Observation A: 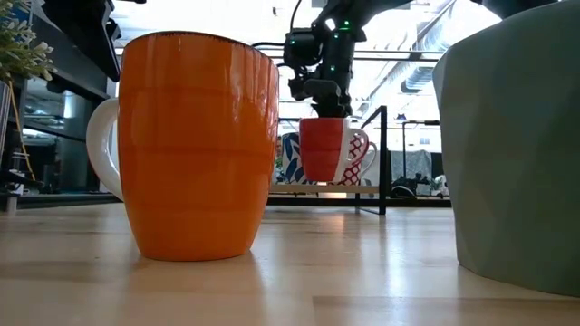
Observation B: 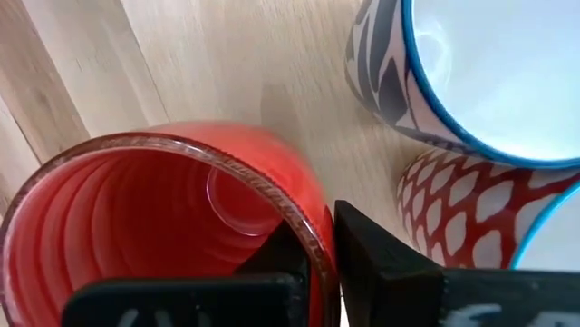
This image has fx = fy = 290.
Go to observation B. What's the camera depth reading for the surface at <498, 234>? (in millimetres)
91
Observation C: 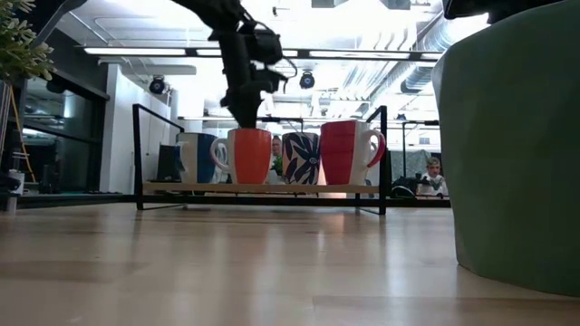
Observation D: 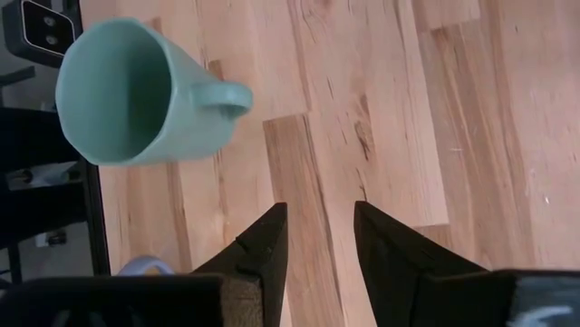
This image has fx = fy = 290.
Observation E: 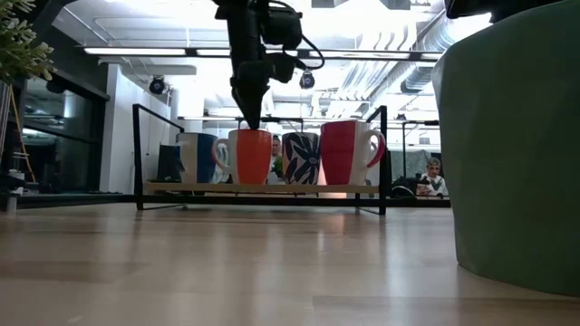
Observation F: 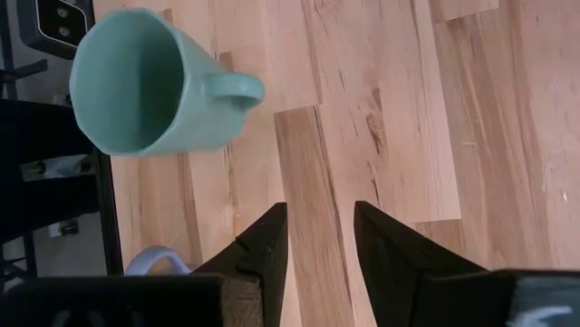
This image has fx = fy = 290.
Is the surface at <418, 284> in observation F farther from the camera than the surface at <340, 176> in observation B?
Nope.
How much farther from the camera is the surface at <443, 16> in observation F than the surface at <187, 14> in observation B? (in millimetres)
50
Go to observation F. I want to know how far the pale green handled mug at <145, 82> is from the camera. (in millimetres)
227
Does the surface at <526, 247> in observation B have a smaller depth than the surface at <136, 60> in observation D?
Yep.
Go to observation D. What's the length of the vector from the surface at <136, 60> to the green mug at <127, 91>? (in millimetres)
27
